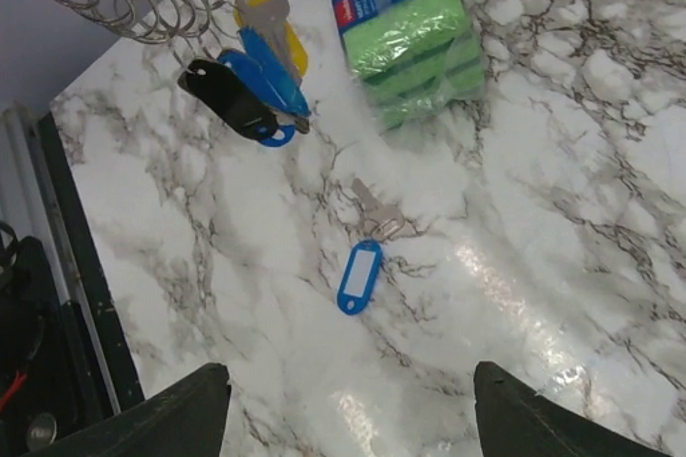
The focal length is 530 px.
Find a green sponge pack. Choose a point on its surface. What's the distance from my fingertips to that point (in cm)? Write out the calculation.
Where the fingertips would meet: pixel (348, 375), depth ≈ 14.9 cm
Green sponge pack: pixel (409, 36), depth ≈ 29.6 cm
Ahead = object depth − fingertip depth = 29.6 − 14.9 = 14.7 cm
Right of the fingertips ≈ 2.9 cm
Down from the fingertips ≈ -17.3 cm
Distance = √(ahead² + right² + down²) = √(14.7² + 2.9² + (-17.3)²) = 22.9 cm
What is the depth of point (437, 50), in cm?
30.0
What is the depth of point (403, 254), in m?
0.33
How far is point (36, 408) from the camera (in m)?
0.40
